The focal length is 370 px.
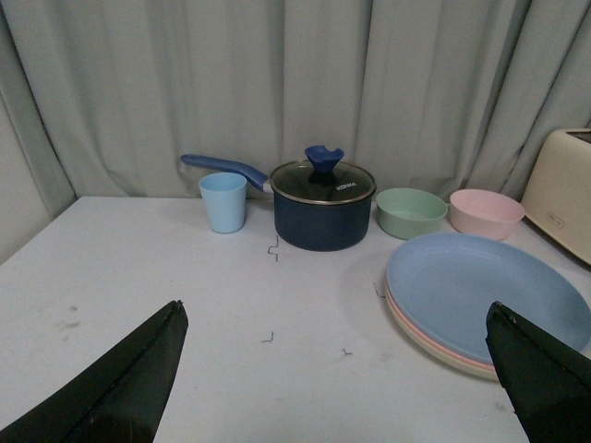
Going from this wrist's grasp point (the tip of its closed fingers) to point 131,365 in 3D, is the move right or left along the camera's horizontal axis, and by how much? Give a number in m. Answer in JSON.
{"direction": "left", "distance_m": 0.042}

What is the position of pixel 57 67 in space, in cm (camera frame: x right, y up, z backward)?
(-36.5, 24.5, -56.0)

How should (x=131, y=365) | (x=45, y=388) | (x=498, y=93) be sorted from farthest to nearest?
(x=498, y=93)
(x=45, y=388)
(x=131, y=365)

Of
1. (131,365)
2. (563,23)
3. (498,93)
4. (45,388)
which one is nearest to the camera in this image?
(131,365)

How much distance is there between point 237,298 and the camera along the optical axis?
481mm

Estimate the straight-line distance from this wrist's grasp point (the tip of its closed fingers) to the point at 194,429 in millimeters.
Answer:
299

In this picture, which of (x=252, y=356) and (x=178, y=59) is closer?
(x=252, y=356)

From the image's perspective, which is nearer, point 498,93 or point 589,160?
point 589,160

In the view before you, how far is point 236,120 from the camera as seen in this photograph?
618mm

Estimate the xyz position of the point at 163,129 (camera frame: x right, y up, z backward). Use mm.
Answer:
(-224, 166, -626)

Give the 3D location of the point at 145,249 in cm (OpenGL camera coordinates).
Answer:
(-23.4, -3.5, -57.4)

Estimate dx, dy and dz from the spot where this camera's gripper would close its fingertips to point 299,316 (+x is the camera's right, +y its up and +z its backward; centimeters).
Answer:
(-0.3, -8.9, -35.3)

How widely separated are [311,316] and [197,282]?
0.168 meters

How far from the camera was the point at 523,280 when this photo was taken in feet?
1.616

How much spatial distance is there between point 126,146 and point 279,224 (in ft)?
1.020

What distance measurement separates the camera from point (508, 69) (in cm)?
57.7

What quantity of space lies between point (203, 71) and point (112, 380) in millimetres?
579

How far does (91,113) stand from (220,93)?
0.737 feet

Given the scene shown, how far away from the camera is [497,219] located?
65.3cm

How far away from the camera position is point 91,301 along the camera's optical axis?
0.476 metres

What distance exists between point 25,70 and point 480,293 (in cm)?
74.8

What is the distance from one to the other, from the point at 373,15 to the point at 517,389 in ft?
1.807

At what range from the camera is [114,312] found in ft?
1.508

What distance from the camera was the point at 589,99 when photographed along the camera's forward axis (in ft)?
1.924

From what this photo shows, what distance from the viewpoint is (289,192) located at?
0.551 m

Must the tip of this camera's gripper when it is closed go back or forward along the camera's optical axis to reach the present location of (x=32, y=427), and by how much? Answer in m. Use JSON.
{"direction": "back", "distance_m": 0.042}
